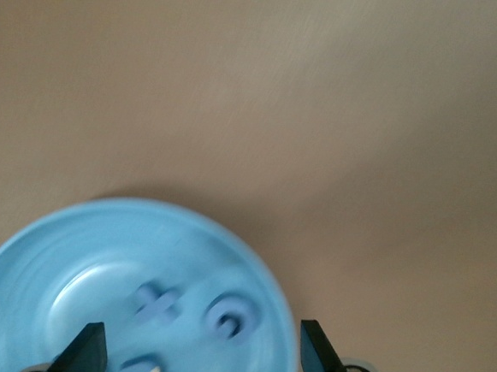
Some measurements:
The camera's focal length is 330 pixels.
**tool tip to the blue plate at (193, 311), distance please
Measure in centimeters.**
4.8 cm

